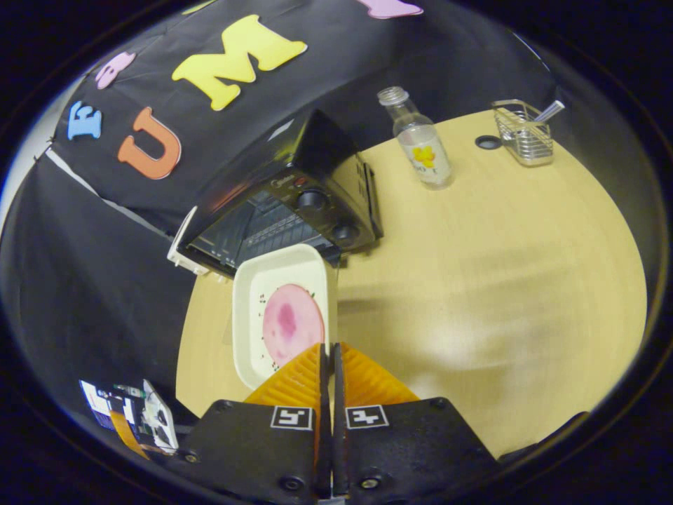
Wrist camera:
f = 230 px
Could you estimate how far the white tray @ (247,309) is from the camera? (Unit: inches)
Approximately 8.2 in
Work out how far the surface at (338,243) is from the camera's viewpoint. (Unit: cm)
Approximately 30.8 cm
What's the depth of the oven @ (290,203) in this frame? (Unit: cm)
Approximately 26.6 cm
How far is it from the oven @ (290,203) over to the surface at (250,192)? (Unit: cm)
Approximately 5.3 cm
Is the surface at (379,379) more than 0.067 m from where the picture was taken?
Yes
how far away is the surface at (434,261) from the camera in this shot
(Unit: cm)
Approximately 28.2 cm
